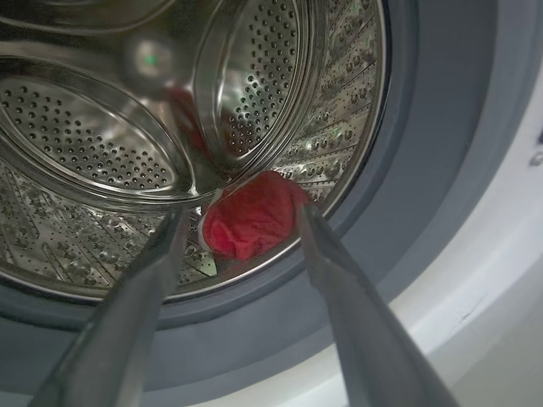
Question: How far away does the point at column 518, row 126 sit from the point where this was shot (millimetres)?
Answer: Approx. 145 mm.

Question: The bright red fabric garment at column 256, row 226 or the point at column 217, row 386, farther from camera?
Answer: The bright red fabric garment at column 256, row 226.

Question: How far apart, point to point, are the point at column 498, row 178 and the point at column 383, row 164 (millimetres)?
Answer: Approx. 64 mm.

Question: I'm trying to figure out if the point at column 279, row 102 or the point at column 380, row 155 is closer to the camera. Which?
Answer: The point at column 380, row 155.

